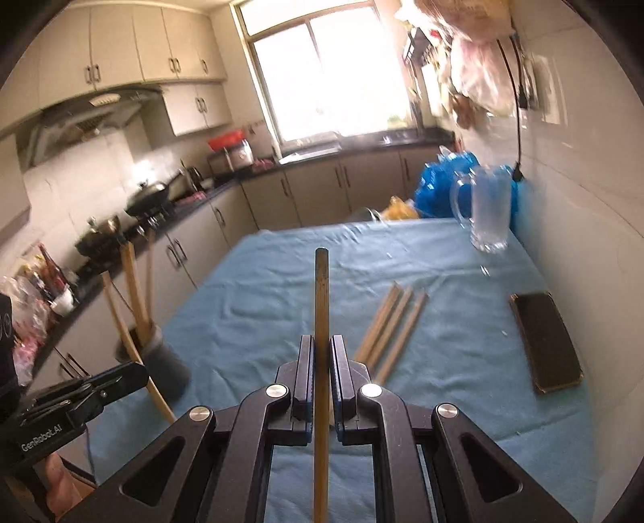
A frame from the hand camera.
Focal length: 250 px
From the viewpoint of this photo, the spot at 495,393 is 20 cm away.
The depth of the spot at 193,182 is 169 cm.
Depth-wise, of the spot at 413,122 and the spot at 281,417, the nearer is the spot at 281,417.
